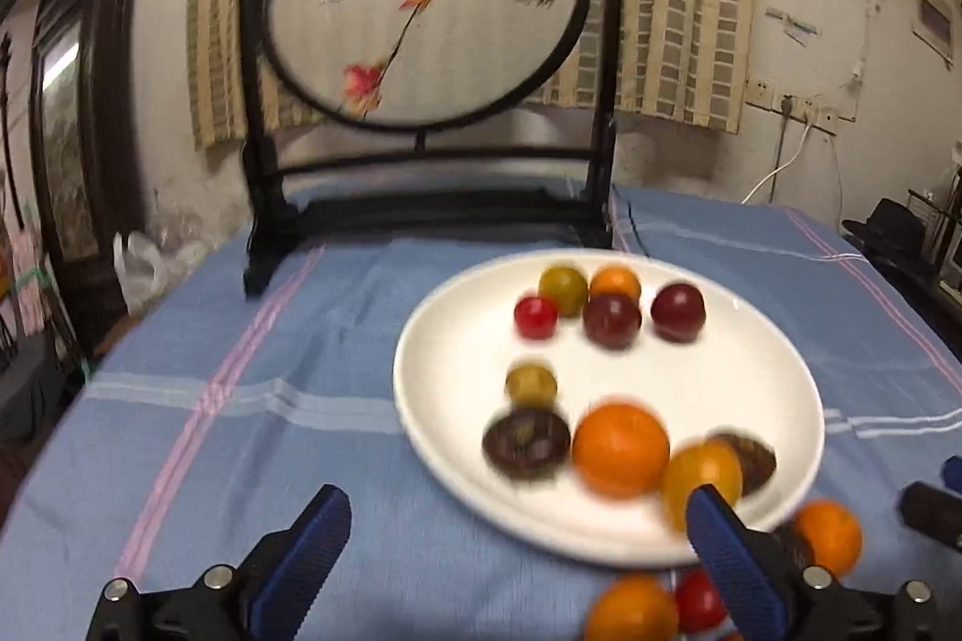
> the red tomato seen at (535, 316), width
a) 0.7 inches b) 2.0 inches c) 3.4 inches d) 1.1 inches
d
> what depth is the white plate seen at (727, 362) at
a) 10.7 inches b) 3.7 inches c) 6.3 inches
a
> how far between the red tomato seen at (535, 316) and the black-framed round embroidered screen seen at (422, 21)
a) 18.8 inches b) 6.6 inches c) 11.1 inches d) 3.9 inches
c
